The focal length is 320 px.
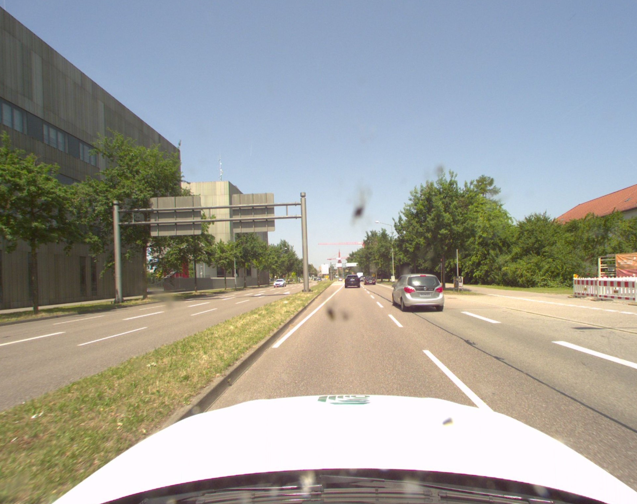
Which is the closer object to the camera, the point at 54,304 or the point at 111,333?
the point at 111,333

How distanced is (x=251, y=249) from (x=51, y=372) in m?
52.1

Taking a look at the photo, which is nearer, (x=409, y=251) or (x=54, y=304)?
(x=54, y=304)

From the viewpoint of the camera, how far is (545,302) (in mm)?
15167

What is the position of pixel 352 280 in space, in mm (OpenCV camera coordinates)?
(4180, 3431, 38240)

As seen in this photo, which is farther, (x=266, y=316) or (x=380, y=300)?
(x=380, y=300)

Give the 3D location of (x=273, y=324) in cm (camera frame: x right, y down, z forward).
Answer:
(-119, 197, 872)

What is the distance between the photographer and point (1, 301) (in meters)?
24.0

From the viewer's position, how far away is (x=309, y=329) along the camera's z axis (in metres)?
9.06

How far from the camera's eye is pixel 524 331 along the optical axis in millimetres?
7975

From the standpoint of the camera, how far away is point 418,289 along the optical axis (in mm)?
12280

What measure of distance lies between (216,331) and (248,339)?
1389 millimetres

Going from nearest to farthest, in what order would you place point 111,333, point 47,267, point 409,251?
1. point 111,333
2. point 47,267
3. point 409,251

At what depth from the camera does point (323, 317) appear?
11.7 m

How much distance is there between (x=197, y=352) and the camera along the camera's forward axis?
18.8ft

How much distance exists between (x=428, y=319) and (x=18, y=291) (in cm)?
2993

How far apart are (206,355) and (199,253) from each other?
1379 inches

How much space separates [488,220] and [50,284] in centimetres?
4384

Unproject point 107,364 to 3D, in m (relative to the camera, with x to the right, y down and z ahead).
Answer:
(-3.83, 2.04, 6.00)

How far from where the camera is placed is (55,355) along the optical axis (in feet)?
24.0

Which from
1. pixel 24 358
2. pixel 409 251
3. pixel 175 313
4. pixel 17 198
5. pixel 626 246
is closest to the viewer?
pixel 24 358

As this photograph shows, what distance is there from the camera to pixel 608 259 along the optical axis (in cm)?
2210

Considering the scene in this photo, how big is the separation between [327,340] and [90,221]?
88.4ft
